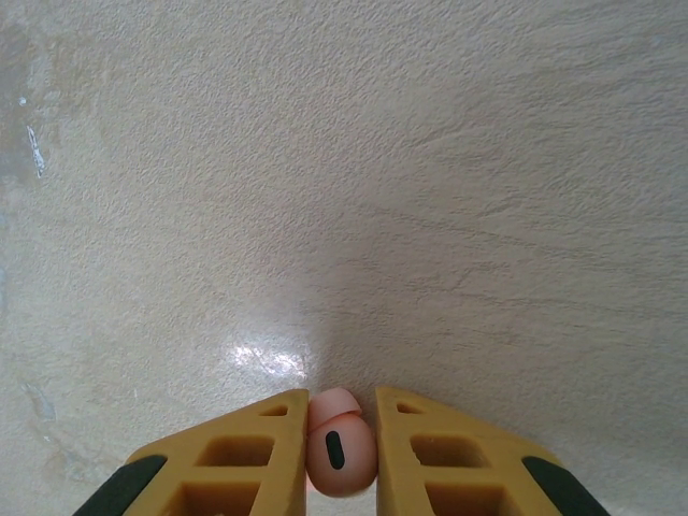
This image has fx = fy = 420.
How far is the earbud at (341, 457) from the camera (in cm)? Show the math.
True size: about 2.1 cm
Edges: (341, 388), (341, 496)
Apparent size = 496 - 388 = 108 px
Depth = focal length * true size / apparent size = 420 * 2.1 / 108 = 8.2 cm
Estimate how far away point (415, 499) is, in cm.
5.4
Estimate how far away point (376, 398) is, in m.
0.086
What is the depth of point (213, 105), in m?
0.088
